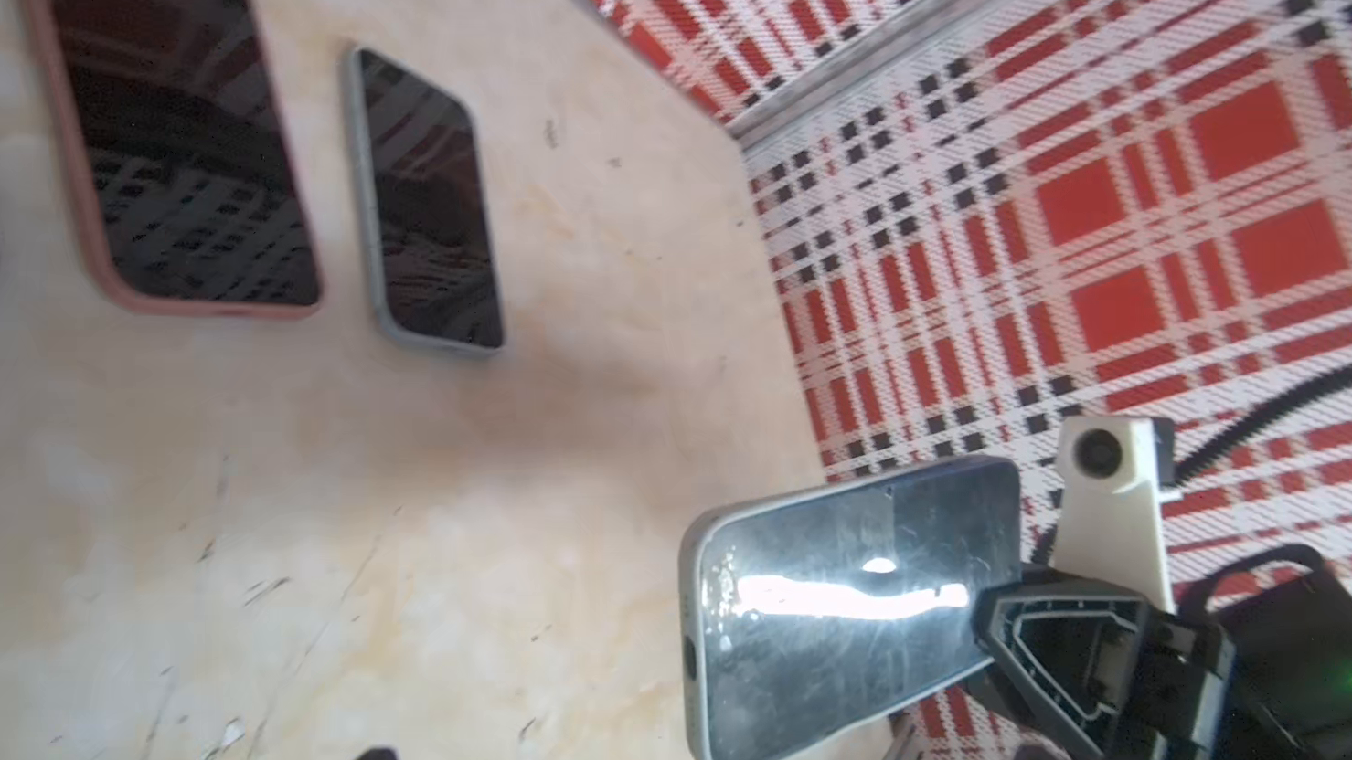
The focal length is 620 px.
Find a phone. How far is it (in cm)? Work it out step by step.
Position in the image: (413, 144)
Opposite edges: (401, 68), (443, 346)
Size in pixels = √((443 - 401)² + (346 - 68)²) = 281 px
Actual size ≈ 14.9 cm
Distance from the camera = focal length · actual size / size in pixels = 620 · 14.9 / 281 = 32.9 cm
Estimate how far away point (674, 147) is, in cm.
62.4
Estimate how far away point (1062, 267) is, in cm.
66.6
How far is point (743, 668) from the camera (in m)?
0.171
